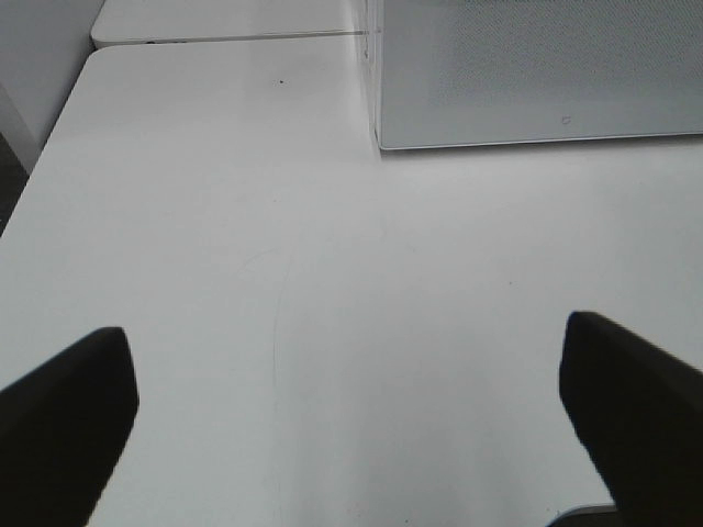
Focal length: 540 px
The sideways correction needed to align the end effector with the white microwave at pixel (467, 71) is 10.7 cm right.
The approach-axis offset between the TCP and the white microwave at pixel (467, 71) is 38.8 cm.
